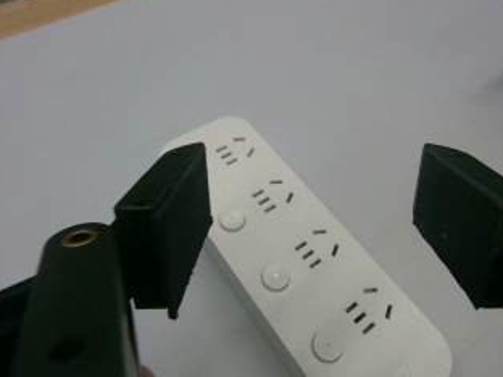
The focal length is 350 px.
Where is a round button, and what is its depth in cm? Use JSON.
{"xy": [328, 342], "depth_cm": 17.0}
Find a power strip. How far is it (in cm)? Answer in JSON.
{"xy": [344, 324], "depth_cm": 17.6}
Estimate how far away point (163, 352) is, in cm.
19.0
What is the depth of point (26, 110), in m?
0.284
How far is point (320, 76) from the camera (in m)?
0.332
